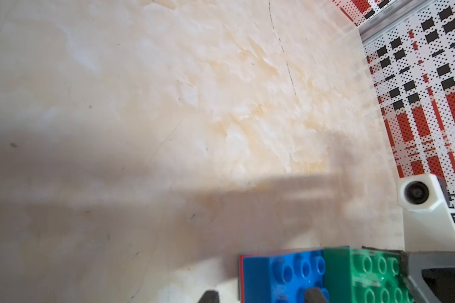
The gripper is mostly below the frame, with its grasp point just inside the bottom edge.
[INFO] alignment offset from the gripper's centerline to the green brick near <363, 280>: right: 5.9 centimeters, down: 2.6 centimeters
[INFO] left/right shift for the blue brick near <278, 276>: right: 0.9 centimeters
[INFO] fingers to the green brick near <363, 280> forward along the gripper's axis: 3.0 centimeters
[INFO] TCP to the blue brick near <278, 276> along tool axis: 1.6 centimeters
